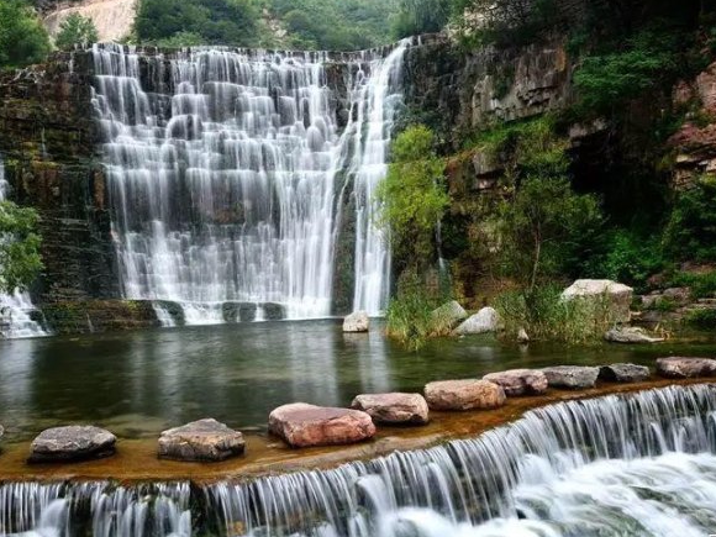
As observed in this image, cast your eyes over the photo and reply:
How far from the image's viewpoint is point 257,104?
1366 inches

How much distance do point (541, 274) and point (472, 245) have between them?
8312 millimetres

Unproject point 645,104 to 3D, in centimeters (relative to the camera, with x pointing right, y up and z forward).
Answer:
(1032, 592, 2240)

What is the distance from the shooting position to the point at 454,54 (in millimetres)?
33823

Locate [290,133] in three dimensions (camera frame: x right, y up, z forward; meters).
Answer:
(-3.87, 7.70, 34.39)

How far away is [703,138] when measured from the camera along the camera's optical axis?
20630mm

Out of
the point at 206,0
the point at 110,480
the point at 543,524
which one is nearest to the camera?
the point at 110,480

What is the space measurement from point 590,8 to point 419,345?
2051 cm

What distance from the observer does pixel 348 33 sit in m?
63.6

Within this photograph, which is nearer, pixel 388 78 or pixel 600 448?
pixel 600 448

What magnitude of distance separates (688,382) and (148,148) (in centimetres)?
2856

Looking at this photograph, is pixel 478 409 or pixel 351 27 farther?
pixel 351 27

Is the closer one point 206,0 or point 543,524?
point 543,524

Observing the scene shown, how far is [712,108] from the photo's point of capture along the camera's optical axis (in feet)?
68.0

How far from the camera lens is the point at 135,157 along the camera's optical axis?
30.6m

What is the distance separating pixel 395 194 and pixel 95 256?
1462 centimetres

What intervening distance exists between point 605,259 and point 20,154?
2602cm

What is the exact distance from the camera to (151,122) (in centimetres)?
3262

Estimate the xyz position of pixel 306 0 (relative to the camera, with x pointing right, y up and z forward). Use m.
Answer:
(-6.24, 32.34, 72.93)

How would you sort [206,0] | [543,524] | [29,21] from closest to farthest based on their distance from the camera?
[543,524], [29,21], [206,0]

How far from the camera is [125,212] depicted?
95.3ft

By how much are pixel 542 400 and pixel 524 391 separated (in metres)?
0.39

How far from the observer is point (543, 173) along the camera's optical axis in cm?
1588
